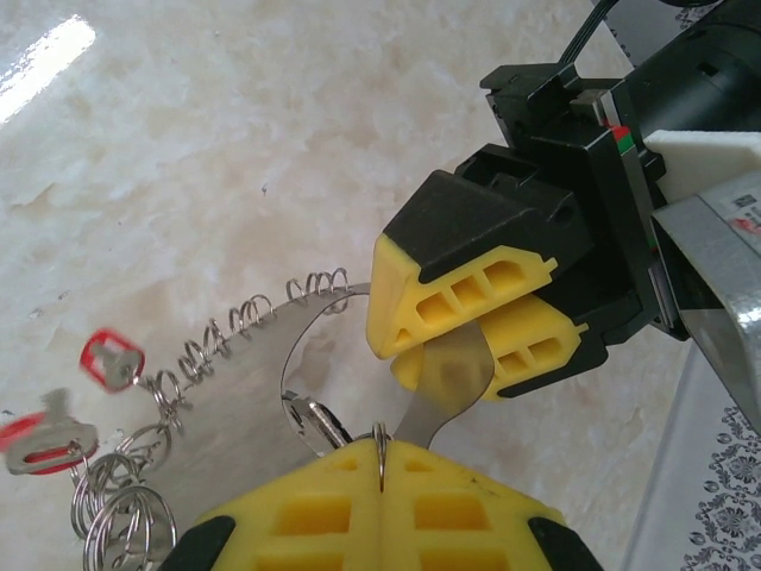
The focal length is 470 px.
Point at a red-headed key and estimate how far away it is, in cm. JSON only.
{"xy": [112, 359], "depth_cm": 27.0}
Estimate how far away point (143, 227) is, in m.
0.28
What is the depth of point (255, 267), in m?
0.32
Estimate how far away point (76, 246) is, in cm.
26.4
